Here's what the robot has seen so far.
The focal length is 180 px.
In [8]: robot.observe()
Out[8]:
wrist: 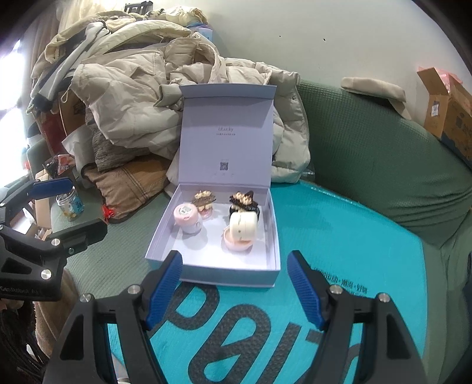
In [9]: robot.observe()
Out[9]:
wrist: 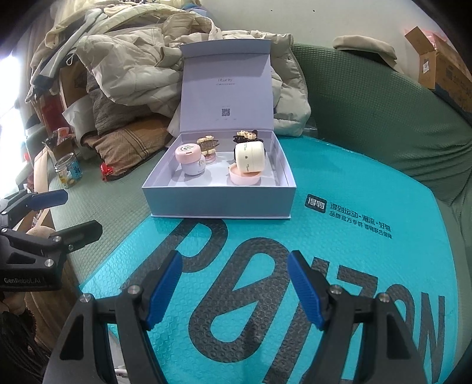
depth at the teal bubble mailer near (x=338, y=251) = 23 cm
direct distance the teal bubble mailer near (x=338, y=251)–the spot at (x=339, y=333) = 21 cm
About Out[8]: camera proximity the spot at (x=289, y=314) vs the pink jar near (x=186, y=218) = the spot at (x=289, y=314)
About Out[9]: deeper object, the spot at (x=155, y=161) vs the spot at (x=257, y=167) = the spot at (x=155, y=161)
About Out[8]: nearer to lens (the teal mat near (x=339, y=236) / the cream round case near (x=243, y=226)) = the cream round case
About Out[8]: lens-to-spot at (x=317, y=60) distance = 45 cm
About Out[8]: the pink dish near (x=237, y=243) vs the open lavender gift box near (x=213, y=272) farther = the pink dish
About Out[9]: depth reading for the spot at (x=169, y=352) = 13 cm
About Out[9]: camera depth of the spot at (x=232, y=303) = 18 cm
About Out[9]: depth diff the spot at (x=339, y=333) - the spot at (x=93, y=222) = -7 cm
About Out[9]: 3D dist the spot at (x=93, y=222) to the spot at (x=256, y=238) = 20 cm
